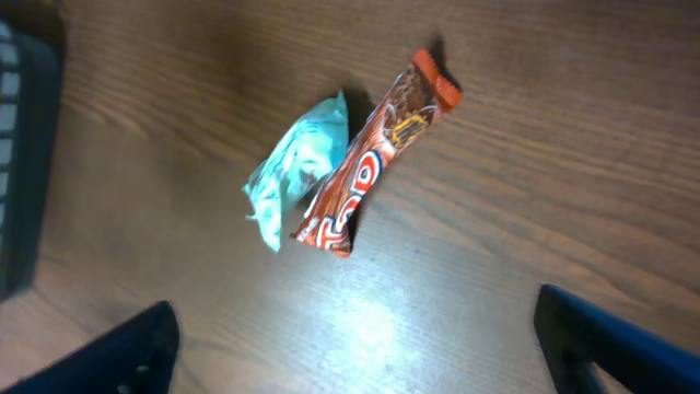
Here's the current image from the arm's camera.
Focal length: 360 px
<question>Along the direction of approach, how far does the brown snack wrapper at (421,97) lie ahead of the tips? Answer in inches. Answer in JSON.</question>
<answer>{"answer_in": 7.2}</answer>
<question>I need to center on the brown snack wrapper. Shift left or right? Answer in JSON.</question>
<answer>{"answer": "right"}</answer>
<question>camera image wise should i go up or down to be aiming at the brown snack wrapper
Answer in JSON.</question>
<answer>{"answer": "up"}</answer>
